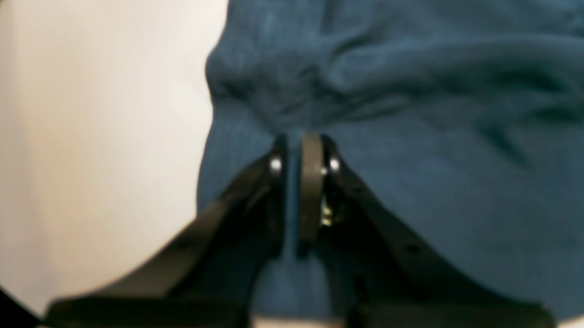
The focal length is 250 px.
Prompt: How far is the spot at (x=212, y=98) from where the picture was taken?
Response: 13.7 centimetres

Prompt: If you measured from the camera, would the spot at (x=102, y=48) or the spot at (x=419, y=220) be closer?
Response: The spot at (x=419, y=220)

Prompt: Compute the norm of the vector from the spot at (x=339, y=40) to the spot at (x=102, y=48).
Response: 14.2 centimetres

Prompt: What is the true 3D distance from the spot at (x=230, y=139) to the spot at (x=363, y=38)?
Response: 8.6 centimetres

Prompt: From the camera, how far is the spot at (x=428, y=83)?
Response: 12.3 centimetres

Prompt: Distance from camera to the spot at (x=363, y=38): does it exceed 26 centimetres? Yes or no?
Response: No

